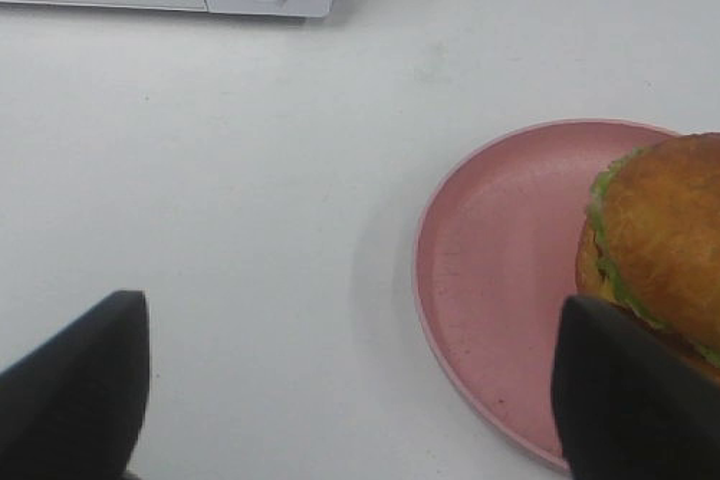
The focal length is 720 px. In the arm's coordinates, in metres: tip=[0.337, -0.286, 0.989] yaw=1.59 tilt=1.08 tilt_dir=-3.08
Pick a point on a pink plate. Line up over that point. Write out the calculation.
Pink plate: at (500, 256)
Where the gripper would land: below the picture
Error right in the picture ~ 0.065 m
Error up in the picture ~ 0.163 m
Picture right, in the arm's axes = (cos(yaw), sin(yaw)) = (cos(1.59), sin(1.59)) = (-0.019, 1.000)
Picture up, in the arm's axes = (-sin(yaw), cos(yaw)) = (-1.000, -0.019)
Move = error right * picture right + error up * picture up = 0.065 * (-0.019, 1.000) + 0.163 * (-1.000, -0.019) = (-0.164, 0.062) m
Target = tip + move = (0.337, -0.286) + (-0.164, 0.062) = (0.173, -0.224) m
Length of the move = sqrt((-0.164)**2 + 0.062**2) = 0.175 m
Lined up before the move (within 0.02 m)? 0.175 >= 0.02, so no
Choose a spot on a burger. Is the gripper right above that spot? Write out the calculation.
Burger: at (709, 249)
Where the gripper would land: below the picture
Error right in the picture ~ 0.131 m
Error up in the picture ~ 0.105 m
Picture right, in the arm's axes = (cos(yaw), sin(yaw)) = (cos(1.59), sin(1.59)) = (-0.019, 1.000)
Picture up, in the arm's axes = (-sin(yaw), cos(yaw)) = (-1.000, -0.019)
Move = error right * picture right + error up * picture up = 0.131 * (-0.019, 1.000) + 0.105 * (-1.000, -0.019) = (-0.107, 0.129) m
Target = tip + move = (0.337, -0.286) + (-0.107, 0.129) = (0.230, -0.157) m
Length of the move = sqrt((-0.107)**2 + 0.129**2) = 0.168 m
Lined up (within 0.02 m)? 0.168 >= 0.02, so no
